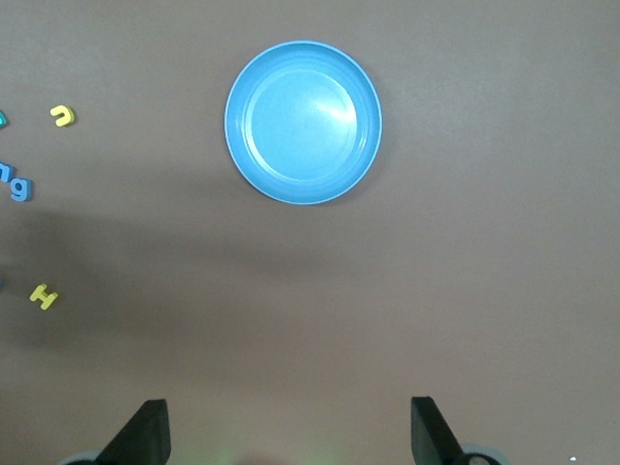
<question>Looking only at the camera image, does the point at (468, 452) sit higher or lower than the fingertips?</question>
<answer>Lower</answer>
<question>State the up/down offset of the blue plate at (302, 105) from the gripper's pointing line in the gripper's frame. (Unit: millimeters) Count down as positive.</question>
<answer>-205</answer>
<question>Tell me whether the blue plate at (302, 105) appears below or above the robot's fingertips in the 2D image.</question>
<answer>Above</answer>
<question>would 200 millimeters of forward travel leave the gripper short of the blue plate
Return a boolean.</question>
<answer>True</answer>
